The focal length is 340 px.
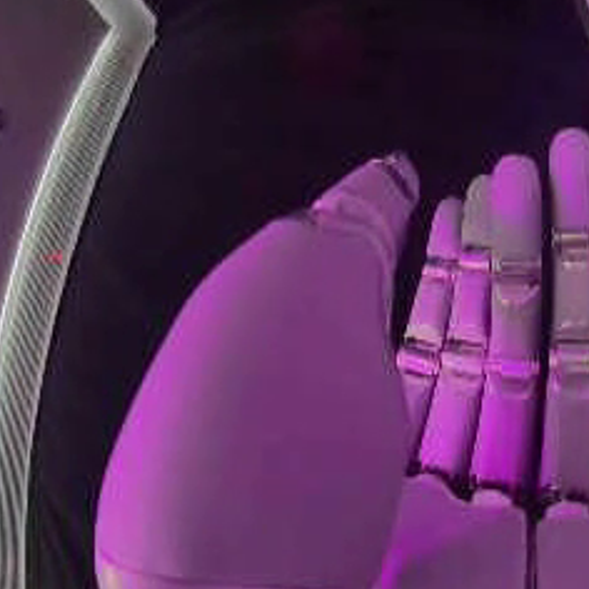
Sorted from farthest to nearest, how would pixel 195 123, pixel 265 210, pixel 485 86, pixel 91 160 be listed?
pixel 91 160 → pixel 195 123 → pixel 265 210 → pixel 485 86

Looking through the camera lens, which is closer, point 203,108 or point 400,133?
point 400,133

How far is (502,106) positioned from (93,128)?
1483 mm

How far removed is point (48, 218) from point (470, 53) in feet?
4.840

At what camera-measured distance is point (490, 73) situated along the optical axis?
1.949 feet

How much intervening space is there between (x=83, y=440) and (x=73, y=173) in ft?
2.707

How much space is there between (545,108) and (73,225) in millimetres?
1572

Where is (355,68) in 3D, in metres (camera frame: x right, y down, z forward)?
(0.140, -0.446, 0.764)

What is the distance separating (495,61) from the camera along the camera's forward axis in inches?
23.32

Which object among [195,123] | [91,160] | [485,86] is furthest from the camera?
[91,160]

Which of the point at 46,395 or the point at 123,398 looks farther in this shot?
the point at 46,395

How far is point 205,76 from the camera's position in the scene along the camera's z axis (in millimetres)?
1062

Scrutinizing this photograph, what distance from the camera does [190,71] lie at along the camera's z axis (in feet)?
3.668

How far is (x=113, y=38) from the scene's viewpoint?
1272 millimetres

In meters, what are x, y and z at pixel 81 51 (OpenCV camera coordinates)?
(-0.940, -0.803, 1.184)

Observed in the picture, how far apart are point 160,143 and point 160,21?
64.7 centimetres

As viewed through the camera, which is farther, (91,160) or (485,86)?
(91,160)

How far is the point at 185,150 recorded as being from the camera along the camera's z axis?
3.327ft

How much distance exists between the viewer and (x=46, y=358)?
3.857 ft

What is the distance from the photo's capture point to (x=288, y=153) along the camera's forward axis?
806 mm

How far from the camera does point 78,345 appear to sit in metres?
1.103

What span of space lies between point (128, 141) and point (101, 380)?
0.727m

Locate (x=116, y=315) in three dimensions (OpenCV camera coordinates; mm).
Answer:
(-566, 57, 1021)
